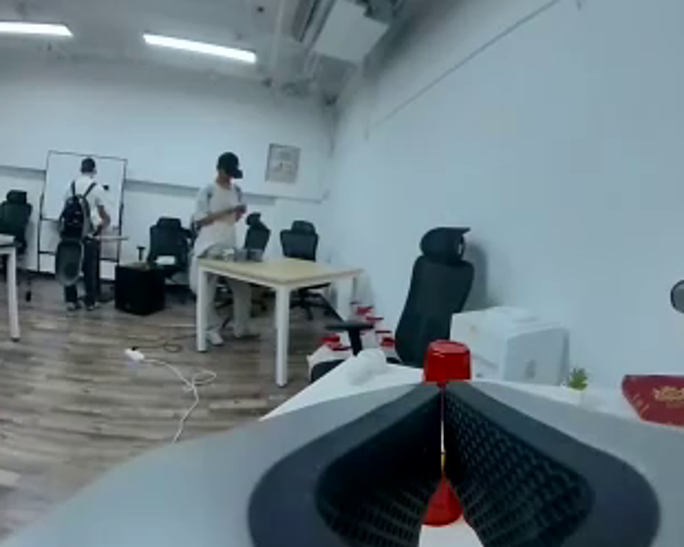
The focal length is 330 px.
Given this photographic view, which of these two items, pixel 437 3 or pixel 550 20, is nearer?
pixel 550 20

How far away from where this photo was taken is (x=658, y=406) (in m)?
0.471

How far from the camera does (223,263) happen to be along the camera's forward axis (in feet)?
9.038

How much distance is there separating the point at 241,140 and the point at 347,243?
2.384m

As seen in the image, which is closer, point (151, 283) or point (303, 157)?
point (151, 283)

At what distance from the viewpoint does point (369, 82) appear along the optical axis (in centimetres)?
338.3

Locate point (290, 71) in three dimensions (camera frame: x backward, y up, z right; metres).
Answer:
(-4.257, 2.739, -0.851)

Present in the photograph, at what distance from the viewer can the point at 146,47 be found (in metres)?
3.871

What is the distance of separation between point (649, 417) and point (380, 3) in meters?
3.167

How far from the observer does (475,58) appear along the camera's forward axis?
1.497m

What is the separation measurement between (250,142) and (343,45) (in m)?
2.358

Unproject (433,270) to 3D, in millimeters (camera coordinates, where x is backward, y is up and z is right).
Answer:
(-1564, 9, 429)

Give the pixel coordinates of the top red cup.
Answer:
[446,362]

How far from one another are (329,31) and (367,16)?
46.1 centimetres

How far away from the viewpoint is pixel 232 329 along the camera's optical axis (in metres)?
3.434

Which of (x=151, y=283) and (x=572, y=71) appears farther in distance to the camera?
(x=151, y=283)

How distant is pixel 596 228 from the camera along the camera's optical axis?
0.865m

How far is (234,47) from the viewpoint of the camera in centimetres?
321.0
